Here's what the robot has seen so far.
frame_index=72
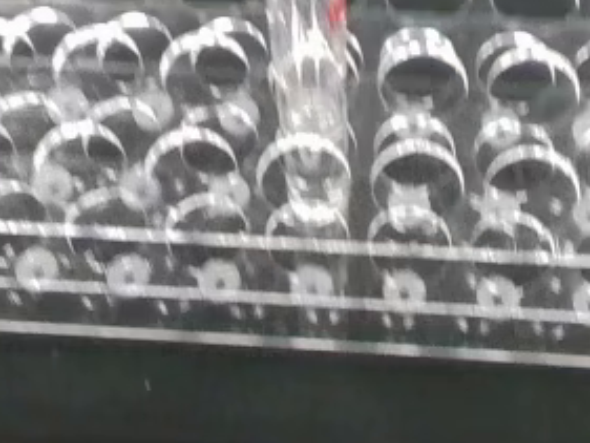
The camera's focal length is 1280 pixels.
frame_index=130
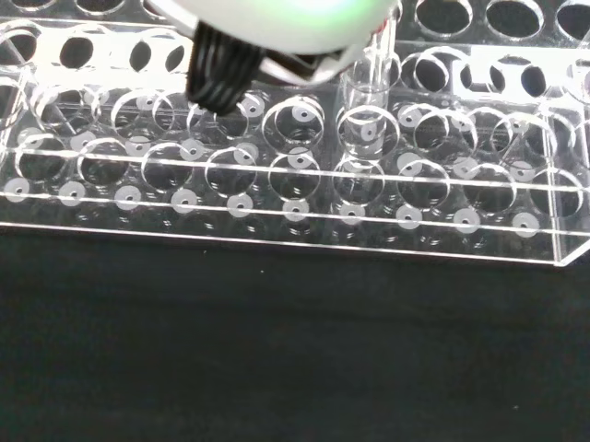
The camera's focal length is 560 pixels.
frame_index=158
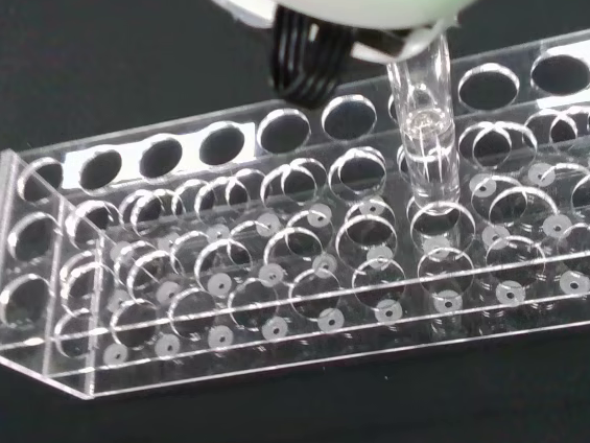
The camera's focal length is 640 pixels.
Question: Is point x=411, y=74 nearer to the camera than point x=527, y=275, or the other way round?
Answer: point x=411, y=74

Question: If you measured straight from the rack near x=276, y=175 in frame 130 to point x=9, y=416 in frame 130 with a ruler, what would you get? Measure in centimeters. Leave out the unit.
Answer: 14.0

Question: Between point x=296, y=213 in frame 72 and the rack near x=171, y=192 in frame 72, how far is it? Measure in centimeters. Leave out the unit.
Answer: 3.4

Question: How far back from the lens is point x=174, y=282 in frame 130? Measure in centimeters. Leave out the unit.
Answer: 23.4

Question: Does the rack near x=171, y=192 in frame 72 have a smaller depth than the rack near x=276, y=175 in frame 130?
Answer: No.

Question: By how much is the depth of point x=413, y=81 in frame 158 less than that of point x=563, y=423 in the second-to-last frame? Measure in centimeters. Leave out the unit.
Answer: 4.2

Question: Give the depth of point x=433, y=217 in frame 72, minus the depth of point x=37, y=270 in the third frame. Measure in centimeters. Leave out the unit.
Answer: 7.6

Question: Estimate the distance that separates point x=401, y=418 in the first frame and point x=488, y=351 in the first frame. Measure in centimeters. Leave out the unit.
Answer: 2.8

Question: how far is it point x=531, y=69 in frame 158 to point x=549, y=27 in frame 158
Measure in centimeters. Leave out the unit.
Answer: 10.9

